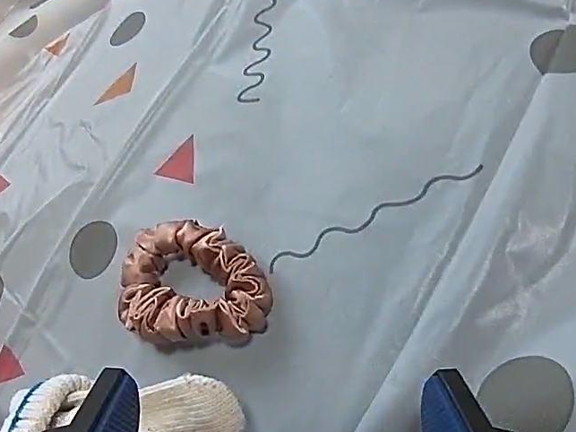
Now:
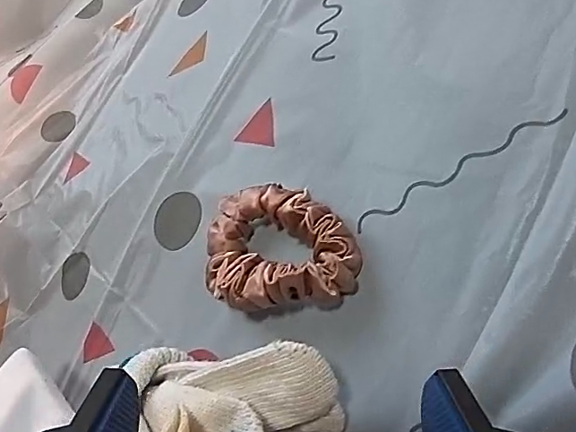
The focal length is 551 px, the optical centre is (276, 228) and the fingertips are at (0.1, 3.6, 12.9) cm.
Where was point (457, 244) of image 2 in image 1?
[367, 289]
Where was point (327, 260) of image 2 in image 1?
[238, 299]
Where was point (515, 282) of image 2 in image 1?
[422, 327]
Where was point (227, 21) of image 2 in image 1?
[157, 55]
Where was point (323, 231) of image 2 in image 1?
[236, 270]
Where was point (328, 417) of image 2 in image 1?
out of view
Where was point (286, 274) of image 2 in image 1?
[198, 310]
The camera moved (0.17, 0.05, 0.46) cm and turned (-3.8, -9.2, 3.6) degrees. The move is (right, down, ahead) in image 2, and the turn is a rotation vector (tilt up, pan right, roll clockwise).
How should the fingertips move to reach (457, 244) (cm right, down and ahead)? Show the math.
Same point in image 1: (367, 289)
Lens distortion: small
With the camera's turn undone = (367, 289) rotated by (3.8, 9.2, -3.6) degrees = (463, 245)
Shift in x = 463 - 457 = 6 px, too small to triangulate
Depth by eye ~ 18.0 cm
Right of the camera ~ 6.1 cm
Down from the camera ~ 0.5 cm
From the fingertips = (right, down, depth) - fingertips = (6.1, 0.5, 18.0) - (0.1, 3.6, 12.9) = (6.0, -3.1, 5.1) cm
Is that point where the fingertips would close? no
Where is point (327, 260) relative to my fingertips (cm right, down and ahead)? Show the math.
Same point in image 1: (238, 299)
Lens distortion: small
With the camera's turn undone = (238, 299) rotated by (3.8, 9.2, -3.6) degrees = (330, 262)
Shift in x = 330 - 327 = 3 px, too small to triangulate
Depth by eye ~ 19.8 cm
Right of the camera = (x - centre x) * depth / focal length = (327 - 276) * 19.8 / 551 = 1.8 cm
Down from the camera = (y - centre y) * depth / focal length = (260 - 228) * 19.8 / 551 = 1.1 cm
From the fingertips = (right, down, depth) - fingertips = (1.8, 1.1, 19.8) - (0.1, 3.6, 12.9) = (1.7, -2.5, 6.9) cm
Is that point where the fingertips would close? no
